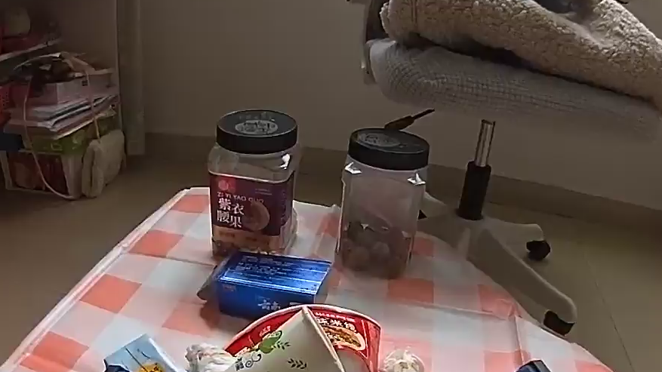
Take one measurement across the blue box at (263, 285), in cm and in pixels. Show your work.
True span ≈ 11.7 cm
Opposite edges: (208, 281), (320, 291)
Span in pixels = sqrt((320 - 208)^2 + (291 - 281)^2) = 112 px
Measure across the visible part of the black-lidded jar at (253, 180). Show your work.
True span ≈ 9.8 cm
Opposite edges: (210, 183), (294, 179)
Span in pixels = sqrt((294 - 210)^2 + (183 - 179)^2) = 84 px
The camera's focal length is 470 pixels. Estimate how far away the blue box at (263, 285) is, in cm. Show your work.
Depth = focal length * true span / span in pixels = 470 * 11.7 / 112 = 49.1 cm
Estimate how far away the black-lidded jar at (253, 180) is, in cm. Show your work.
Depth = focal length * true span / span in pixels = 470 * 9.8 / 84 = 54.8 cm
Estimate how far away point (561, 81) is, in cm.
56.4
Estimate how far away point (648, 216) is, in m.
1.312
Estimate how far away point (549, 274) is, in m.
1.084
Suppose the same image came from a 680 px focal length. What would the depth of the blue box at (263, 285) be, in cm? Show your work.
Depth = focal length * true span / span in pixels = 680 * 11.7 / 112 = 71.0 cm
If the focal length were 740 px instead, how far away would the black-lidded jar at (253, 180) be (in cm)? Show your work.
Depth = focal length * true span / span in pixels = 740 * 9.8 / 84 = 86.3 cm
